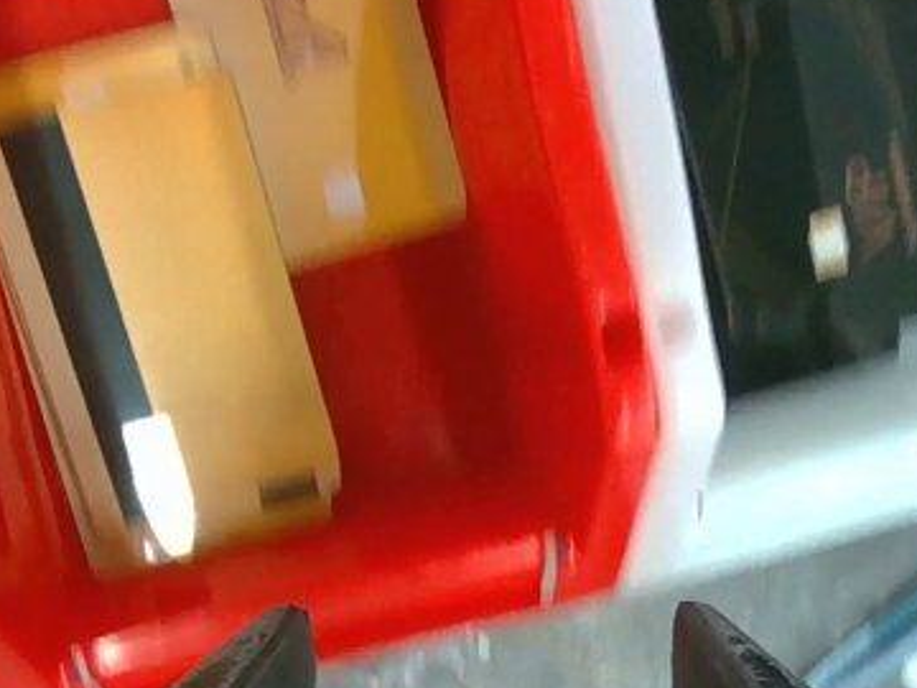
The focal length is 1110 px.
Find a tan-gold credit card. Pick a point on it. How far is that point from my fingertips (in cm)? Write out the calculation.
Where the fingertips would meet: pixel (490, 633), depth ≈ 14.9 cm
Tan-gold credit card: pixel (108, 136), depth ≈ 22.0 cm
Ahead = object depth − fingertip depth = 22.0 − 14.9 = 7.1 cm
Right of the fingertips ≈ -7.8 cm
Down from the fingertips ≈ -9.1 cm
Distance = √(ahead² + right² + down²) = √(7.1² + (-7.8)² + (-9.1)²) = 13.9 cm
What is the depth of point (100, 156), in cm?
22.1
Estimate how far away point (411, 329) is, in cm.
24.5
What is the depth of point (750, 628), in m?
0.274
